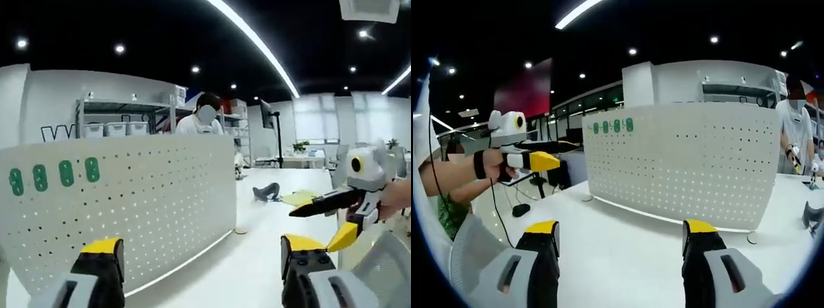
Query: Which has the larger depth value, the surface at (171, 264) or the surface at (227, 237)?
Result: The surface at (227, 237) is the more distant one.
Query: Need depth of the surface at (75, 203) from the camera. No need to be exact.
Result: 0.22 m from the camera.
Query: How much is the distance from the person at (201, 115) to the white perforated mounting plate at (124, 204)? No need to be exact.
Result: Roughly 1.45 m in a straight line.
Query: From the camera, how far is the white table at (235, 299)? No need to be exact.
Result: That's 0.26 m.
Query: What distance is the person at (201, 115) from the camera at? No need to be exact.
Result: That's 1.66 m.
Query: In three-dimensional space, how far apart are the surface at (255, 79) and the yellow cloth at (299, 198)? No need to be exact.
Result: Looks like 4.26 m.
